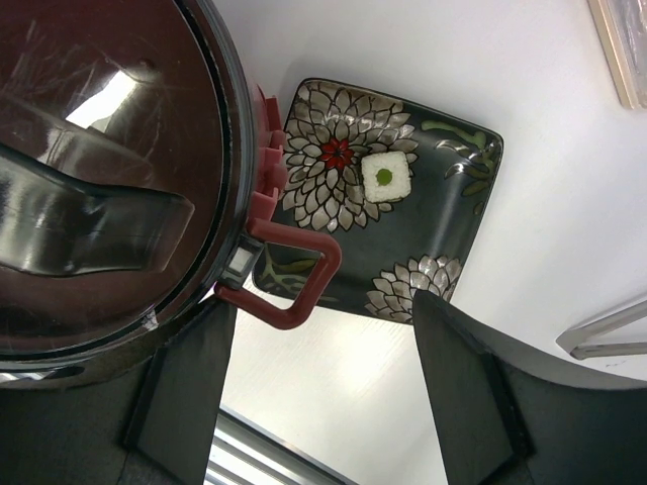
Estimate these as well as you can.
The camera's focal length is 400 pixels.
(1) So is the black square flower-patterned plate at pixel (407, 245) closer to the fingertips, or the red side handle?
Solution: The red side handle.
